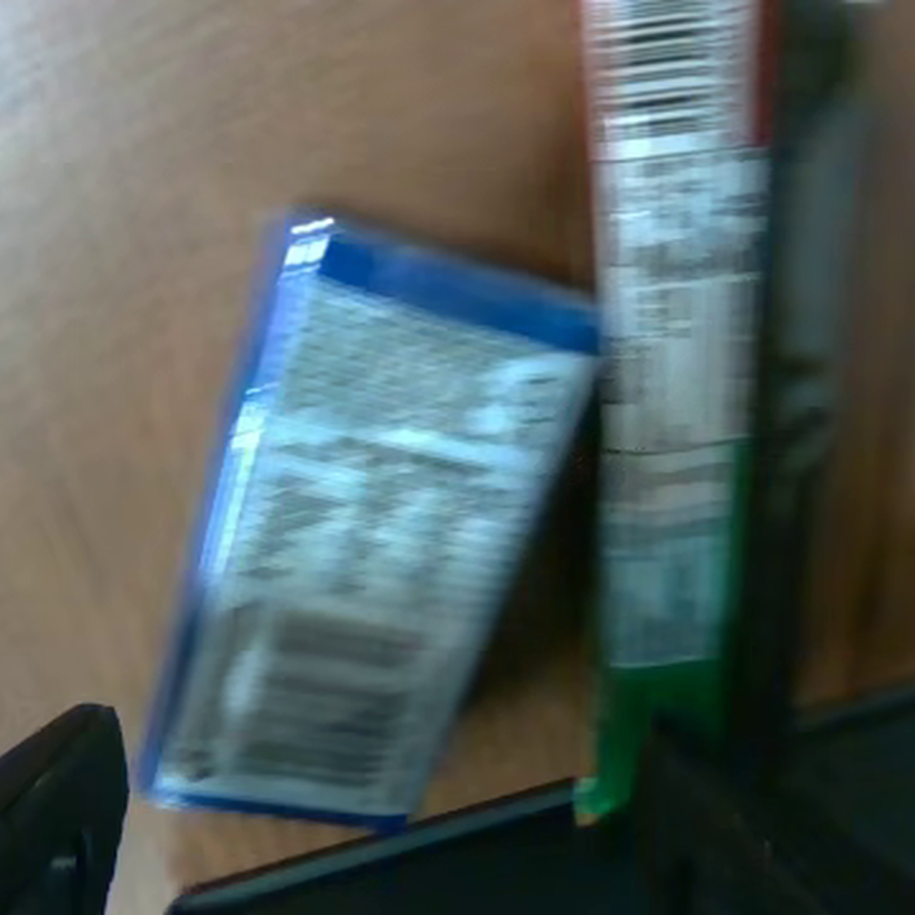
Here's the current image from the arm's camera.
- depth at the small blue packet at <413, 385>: 89 mm.
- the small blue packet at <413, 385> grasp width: 38 mm.
